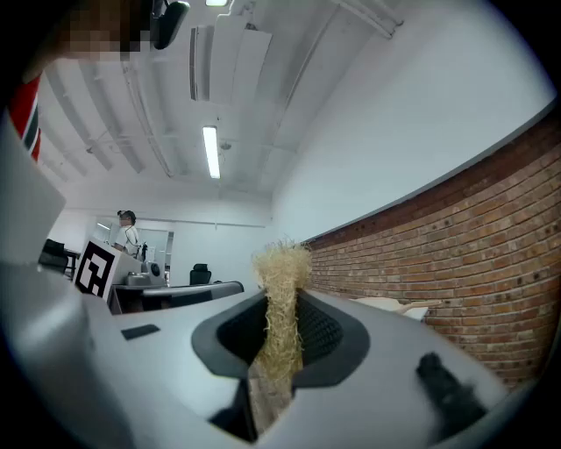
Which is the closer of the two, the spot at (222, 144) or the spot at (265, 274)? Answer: The nearer one is the spot at (265, 274).
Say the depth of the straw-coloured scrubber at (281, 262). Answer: Looks like 10 cm.
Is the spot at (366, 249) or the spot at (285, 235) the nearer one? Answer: The spot at (366, 249) is in front.
